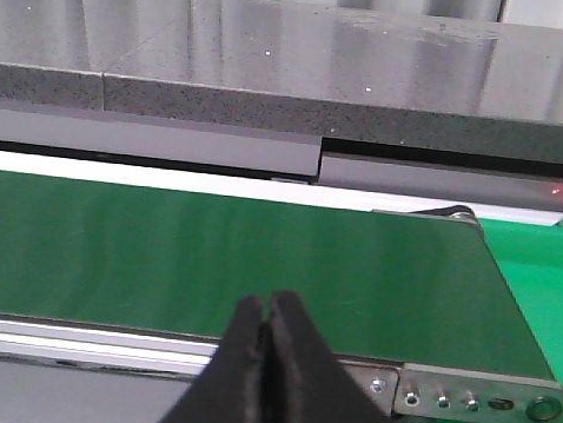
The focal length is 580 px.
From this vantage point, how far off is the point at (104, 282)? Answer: 31.4 cm
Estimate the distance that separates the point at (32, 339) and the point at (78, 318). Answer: 2.6 cm
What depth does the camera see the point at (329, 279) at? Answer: 33.8 cm
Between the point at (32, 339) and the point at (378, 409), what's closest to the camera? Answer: the point at (378, 409)
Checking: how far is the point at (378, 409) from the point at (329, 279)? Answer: 26.3 cm
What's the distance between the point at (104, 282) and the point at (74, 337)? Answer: 3.7 cm
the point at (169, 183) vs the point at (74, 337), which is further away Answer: the point at (169, 183)
